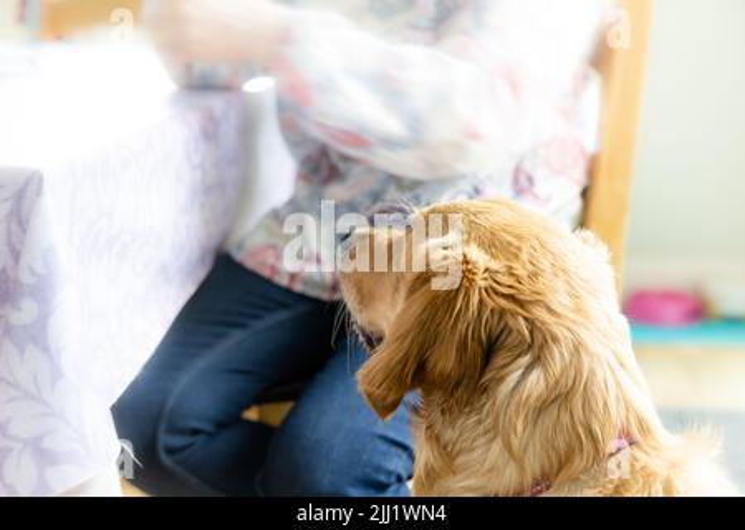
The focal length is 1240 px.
1. Which has more distance from the camera: the surface at (x=168, y=5) or the blue jeans at (x=232, y=378)?
the blue jeans at (x=232, y=378)
2. what depth is the dog at (x=512, y=361) at
No need to be exact.
1.2 metres
3. The surface at (x=495, y=78) is how far from the camera? No need to be exact.
1.3 metres
4. Estimate depth: the surface at (x=232, y=24). No need to be exact.
1.3 metres
5. If I drew a straight line from the dog at (x=512, y=361) to the blue jeans at (x=232, y=378), how long would it be? No need to be exact.
0.5 metres
6. How far is the surface at (x=694, y=91) from where the picture was taken? No need to be exact.
1.3 metres
